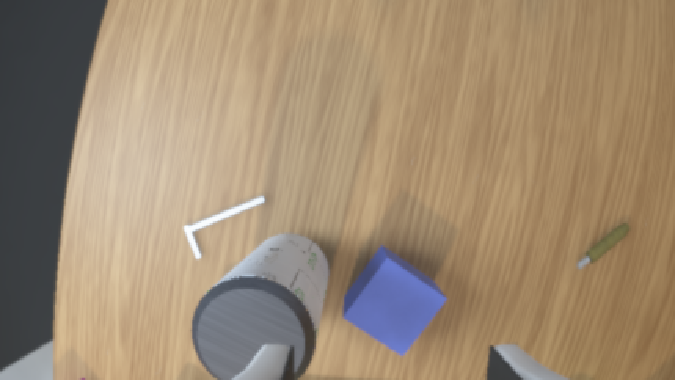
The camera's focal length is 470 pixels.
- Would you say the block at [393, 300] is behind the hex key at [217, 219], depth-wise, from the camera's view? Reply YES or NO.
= NO
- From this vantage point, how far off is pixel [639, 96] (cm)? Just the number.
= 30.1
- Is it the plug at [605, 245] or the can at [262, 306] that's farther from the camera?
= plug
